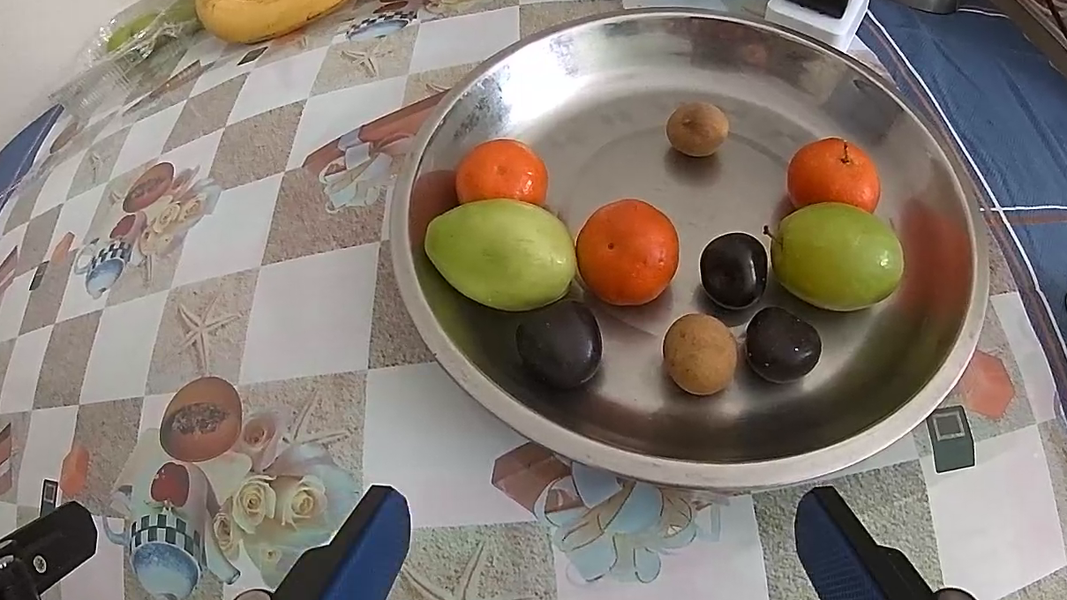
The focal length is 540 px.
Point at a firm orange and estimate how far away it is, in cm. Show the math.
Location: (626, 252)
Edge pixels: (627, 198), (627, 306)
Apparent span = 306 − 198 = 108 px
Physical span ≈ 3.7 cm
Depth = focal length × physical span / apparent span = 540 × 3.7 / 108 = 18.5 cm
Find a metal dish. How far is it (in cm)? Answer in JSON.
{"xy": [946, 349], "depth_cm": 15.4}
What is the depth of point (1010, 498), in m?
0.158
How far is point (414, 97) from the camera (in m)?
0.260
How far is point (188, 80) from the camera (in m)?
0.307
